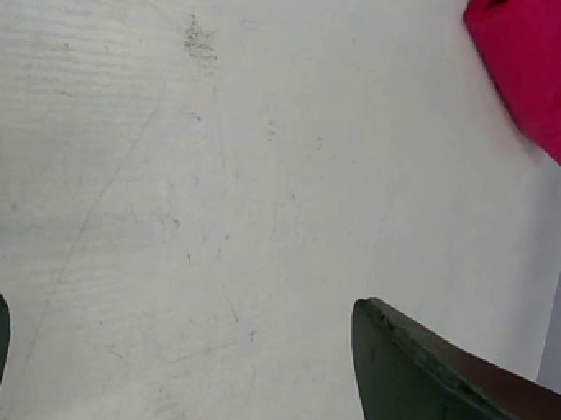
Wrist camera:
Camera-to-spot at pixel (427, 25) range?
38 cm
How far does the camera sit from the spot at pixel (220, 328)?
28 cm
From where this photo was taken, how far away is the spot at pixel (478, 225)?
51 cm
